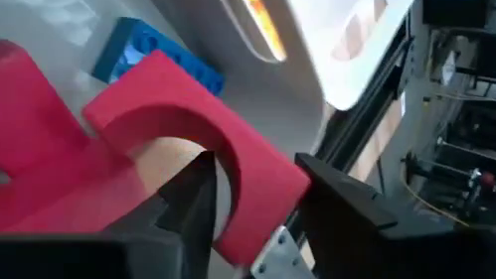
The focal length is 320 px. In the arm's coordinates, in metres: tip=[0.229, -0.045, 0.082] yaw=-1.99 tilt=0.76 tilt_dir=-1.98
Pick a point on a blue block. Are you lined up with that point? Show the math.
Blue block: pixel (126, 37)
Going straight down, the gripper lands at: (134, 103)
Error right in the image ~ -0.007 m
Error up in the image ~ 0.036 m
Image right, in the arm's axes = (cos(yaw), sin(yaw)) = (cos(-1.99), sin(-1.99)) = (-0.407, -0.913)
Image up, in the arm's axes = (-sin(yaw), cos(yaw)) = (0.913, -0.407)
Move = error right * image right + error up * image up = -0.007 * (-0.407, -0.913) + 0.036 * (0.913, -0.407) = (0.036, -0.008) m
New position = tip + move = (0.229, -0.045) + (0.036, -0.008) = (0.265, -0.053) m
Distance to move = sqrt(0.036**2 + (-0.008)**2) = 0.037 m
Lined up (within 0.02 m)? 0.037 >= 0.02, so no
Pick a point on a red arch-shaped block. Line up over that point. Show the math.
Red arch-shaped block: pixel (183, 118)
Going straight down, the gripper lands at: (134, 103)
Error right in the image ~ -0.023 m (as if seen from straight overhead; perspective puts the point's pixel right of the landing spot)
Error up in the image ~ 0.019 m (as if seen from straight overhead; perspective puts the point's pixel below the landing spot)
Image right, in the arm's axes = (cos(yaw), sin(yaw)) = (cos(-1.99), sin(-1.99)) = (-0.407, -0.913)
Image up, in the arm's axes = (-sin(yaw), cos(yaw)) = (0.913, -0.407)
Move = error right * image right + error up * image up = -0.023 * (-0.407, -0.913) + 0.019 * (0.913, -0.407) = (0.027, 0.013) m
New position = tip + move = (0.229, -0.045) + (0.027, 0.013) = (0.256, -0.032) m
Distance to move = sqrt(0.027**2 + 0.013**2) = 0.030 m
Lined up already (within 0.02 m)? 0.030 >= 0.02, so no
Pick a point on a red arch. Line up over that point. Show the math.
Red arch: pixel (251, 212)
Going straight down, the gripper lands at: (134, 103)
Error right in the image ~ -0.023 m (as if seen from straight overhead; perspective puts the point's pixel right of the landing spot)
Error up in the image ~ 0.003 m
Image right, in the arm's axes = (cos(yaw), sin(yaw)) = (cos(-1.99), sin(-1.99)) = (-0.407, -0.913)
Image up, in the arm's axes = (-sin(yaw), cos(yaw)) = (0.913, -0.407)
Move = error right * image right + error up * image up = -0.023 * (-0.407, -0.913) + 0.003 * (0.913, -0.407) = (0.012, 0.020) m
New position = tip + move = (0.229, -0.045) + (0.012, 0.020) = (0.241, -0.025) m
Distance to move = sqrt(0.012**2 + 0.020**2) = 0.023 m
Lined up already (within 0.02 m)? 0.023 >= 0.02, so no
